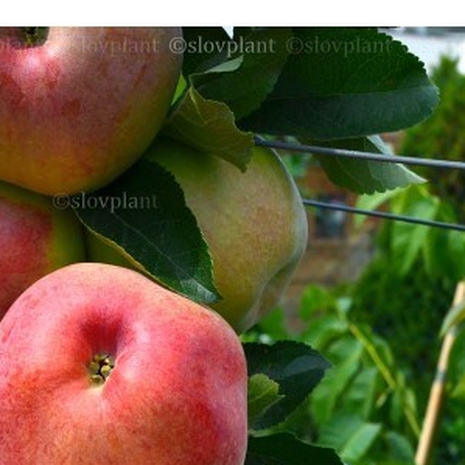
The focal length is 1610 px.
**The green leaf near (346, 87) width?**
0.037 m

